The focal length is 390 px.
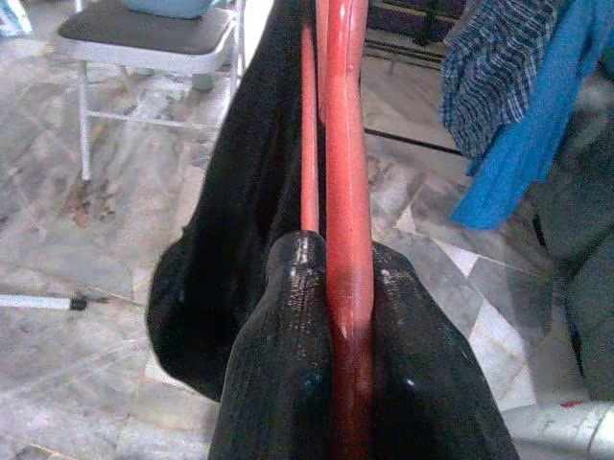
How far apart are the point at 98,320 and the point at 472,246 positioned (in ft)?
3.361

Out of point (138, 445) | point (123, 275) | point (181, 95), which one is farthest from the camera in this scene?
point (181, 95)

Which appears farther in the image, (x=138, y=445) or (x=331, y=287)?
(x=138, y=445)

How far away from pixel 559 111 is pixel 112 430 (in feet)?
3.708

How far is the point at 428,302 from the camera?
6.8cm

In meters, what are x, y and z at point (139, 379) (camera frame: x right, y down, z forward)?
(-0.355, 0.313, 0.807)

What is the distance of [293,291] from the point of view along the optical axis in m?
0.066

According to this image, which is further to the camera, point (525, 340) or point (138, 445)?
point (525, 340)

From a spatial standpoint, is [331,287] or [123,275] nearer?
[331,287]

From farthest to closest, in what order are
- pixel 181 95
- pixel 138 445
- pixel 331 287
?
pixel 181 95 > pixel 138 445 > pixel 331 287

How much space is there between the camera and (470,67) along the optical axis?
0.856m

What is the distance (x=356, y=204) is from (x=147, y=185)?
1.175 meters

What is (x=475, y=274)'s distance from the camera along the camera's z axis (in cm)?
112.3

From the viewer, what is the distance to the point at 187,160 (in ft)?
4.044

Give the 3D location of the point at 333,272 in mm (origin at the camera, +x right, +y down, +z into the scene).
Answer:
(4, 8, 71)

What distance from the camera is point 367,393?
2.49 inches

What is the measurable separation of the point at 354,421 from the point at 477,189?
1026 mm

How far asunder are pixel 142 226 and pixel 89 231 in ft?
0.422

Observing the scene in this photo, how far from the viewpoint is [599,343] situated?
91.4 cm

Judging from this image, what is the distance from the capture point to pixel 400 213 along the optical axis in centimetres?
123.6

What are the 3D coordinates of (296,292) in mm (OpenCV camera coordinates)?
(-2, 11, 66)

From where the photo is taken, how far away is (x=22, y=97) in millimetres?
1336

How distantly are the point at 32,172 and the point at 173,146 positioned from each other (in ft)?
1.297
